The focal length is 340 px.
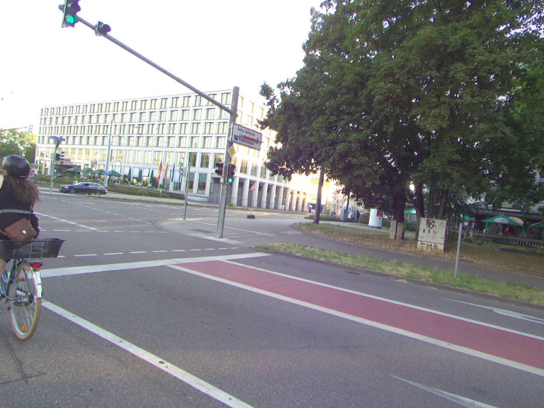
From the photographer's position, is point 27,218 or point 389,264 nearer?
point 27,218

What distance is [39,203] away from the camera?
11.5 feet

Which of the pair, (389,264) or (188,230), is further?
(188,230)

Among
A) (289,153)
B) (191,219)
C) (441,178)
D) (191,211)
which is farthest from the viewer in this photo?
(191,211)

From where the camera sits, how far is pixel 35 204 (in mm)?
3446

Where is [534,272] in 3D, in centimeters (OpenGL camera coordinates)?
(1028, -259, -1285)

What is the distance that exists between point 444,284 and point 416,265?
315cm

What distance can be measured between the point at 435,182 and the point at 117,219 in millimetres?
15221

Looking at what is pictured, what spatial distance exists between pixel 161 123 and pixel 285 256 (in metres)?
76.2

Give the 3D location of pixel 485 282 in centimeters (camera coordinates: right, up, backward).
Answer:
(653, -232, -1005)

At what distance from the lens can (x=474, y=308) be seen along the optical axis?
724cm

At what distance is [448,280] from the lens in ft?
31.3

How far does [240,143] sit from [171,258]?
23.8 feet

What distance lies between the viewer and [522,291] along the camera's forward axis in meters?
9.55

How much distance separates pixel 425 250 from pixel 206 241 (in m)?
10.1

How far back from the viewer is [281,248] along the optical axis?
13.3 meters

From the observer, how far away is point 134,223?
54.0ft

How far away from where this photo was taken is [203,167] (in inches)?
2847

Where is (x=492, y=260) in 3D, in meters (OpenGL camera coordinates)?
(9.62, -2.36, -14.39)

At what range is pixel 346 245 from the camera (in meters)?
16.7

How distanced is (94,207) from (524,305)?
21507 mm

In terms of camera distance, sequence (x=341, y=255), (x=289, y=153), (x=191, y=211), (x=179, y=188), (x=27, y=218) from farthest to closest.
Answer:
(x=179, y=188) → (x=191, y=211) → (x=289, y=153) → (x=341, y=255) → (x=27, y=218)

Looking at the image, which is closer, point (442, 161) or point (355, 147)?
point (442, 161)
